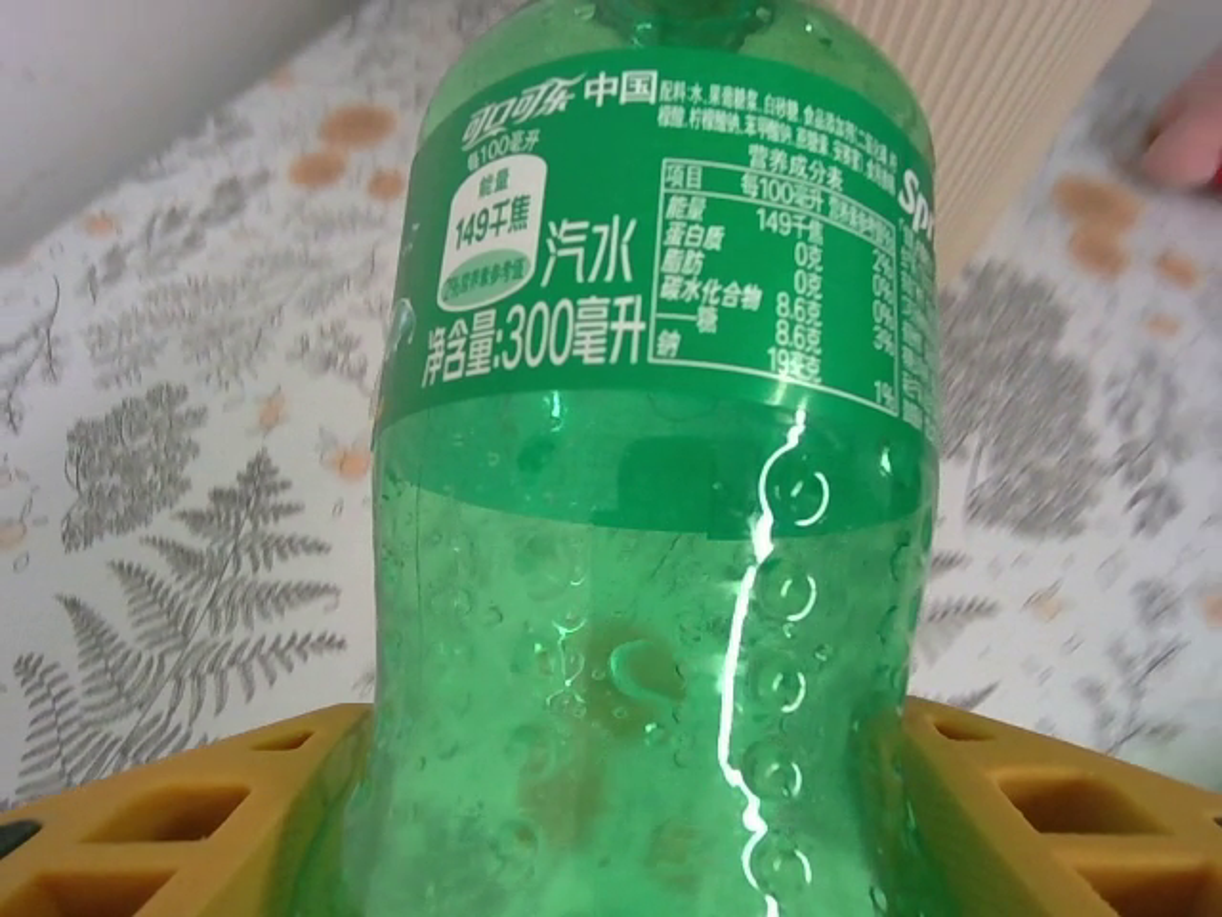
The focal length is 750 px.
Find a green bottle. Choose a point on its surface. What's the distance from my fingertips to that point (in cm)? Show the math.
Where the fingertips would meet: at (618, 738), depth ~ 9.3 cm
Green bottle: at (655, 488), depth ~ 5.9 cm
Forward = object depth - fingertip depth = 5.9 - 9.3 = -3.4 cm
Right of the fingertips ~ 0.2 cm
Down from the fingertips ~ -3.3 cm
Total distance = sqrt(forward**2 + right**2 + down**2) = sqrt((-3.4)**2 + 0.2**2 + (-3.3)**2) = 4.7 cm
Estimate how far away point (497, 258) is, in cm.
6.5
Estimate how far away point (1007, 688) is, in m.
0.255
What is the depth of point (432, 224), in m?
0.072
